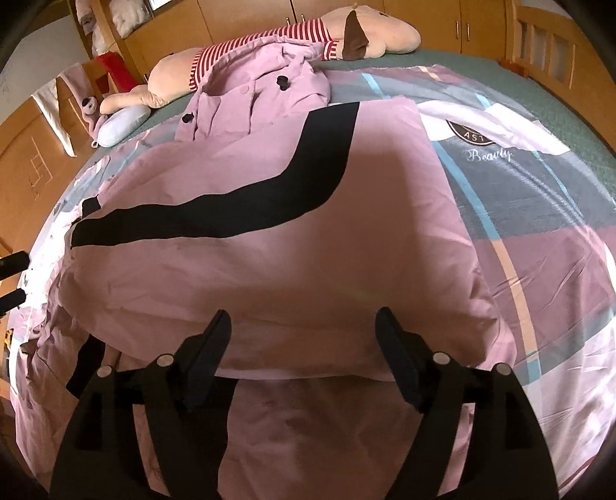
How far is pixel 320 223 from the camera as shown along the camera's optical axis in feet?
0.492

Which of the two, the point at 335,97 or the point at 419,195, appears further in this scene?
the point at 335,97

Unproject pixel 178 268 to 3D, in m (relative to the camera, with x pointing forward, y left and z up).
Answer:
(0.153, 0.091, -0.013)

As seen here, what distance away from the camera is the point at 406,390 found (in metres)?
0.069

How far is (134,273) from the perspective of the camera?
15.3cm

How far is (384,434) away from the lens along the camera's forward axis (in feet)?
0.266

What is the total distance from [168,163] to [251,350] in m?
0.294

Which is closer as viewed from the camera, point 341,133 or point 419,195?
point 419,195

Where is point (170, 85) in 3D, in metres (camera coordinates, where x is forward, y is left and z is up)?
(0.631, 0.515, 0.632)

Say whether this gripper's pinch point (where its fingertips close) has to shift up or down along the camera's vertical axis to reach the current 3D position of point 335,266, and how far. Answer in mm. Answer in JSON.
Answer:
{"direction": "up", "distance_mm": 28}

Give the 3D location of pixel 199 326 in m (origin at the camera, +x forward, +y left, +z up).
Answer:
(0.129, 0.064, -0.046)

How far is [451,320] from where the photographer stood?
102mm

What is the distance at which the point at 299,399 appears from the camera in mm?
106

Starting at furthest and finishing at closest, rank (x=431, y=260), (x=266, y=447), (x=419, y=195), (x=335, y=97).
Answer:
(x=335, y=97), (x=419, y=195), (x=431, y=260), (x=266, y=447)

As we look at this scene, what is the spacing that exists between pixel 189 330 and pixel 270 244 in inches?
3.01

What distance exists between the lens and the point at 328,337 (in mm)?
116

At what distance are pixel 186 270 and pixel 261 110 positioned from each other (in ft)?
0.757

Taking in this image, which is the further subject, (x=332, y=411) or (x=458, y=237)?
(x=458, y=237)

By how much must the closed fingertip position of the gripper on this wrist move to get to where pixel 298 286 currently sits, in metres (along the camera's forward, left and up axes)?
(0.003, 0.005, 0.017)

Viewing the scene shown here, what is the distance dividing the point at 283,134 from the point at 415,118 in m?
0.125

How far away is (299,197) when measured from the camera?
0.536ft

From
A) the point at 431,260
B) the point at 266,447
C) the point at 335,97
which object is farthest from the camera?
the point at 335,97

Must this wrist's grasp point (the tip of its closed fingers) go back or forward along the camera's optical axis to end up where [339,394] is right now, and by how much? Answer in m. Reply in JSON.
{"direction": "back", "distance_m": 0.027}

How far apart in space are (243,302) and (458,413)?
0.120 metres

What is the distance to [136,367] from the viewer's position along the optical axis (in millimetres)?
134

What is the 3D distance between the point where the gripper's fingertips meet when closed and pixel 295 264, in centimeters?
3.1

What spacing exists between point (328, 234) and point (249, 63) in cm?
47.0
